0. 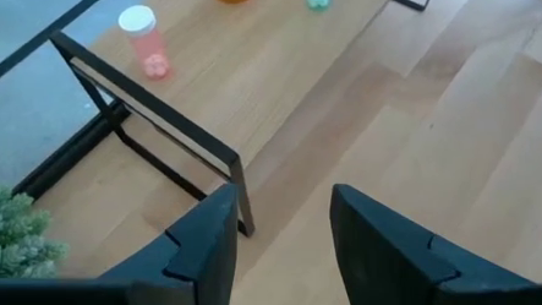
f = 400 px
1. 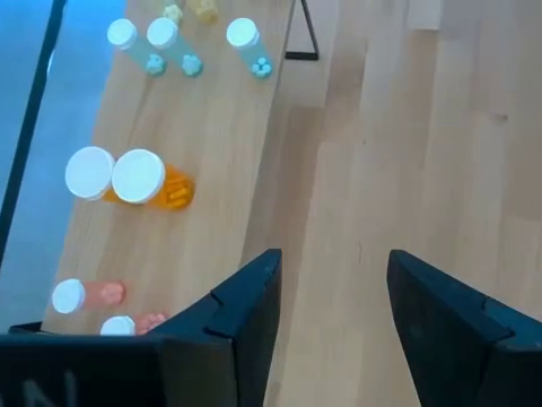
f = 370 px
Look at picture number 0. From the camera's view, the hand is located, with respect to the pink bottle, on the right.
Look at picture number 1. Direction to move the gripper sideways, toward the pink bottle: left.
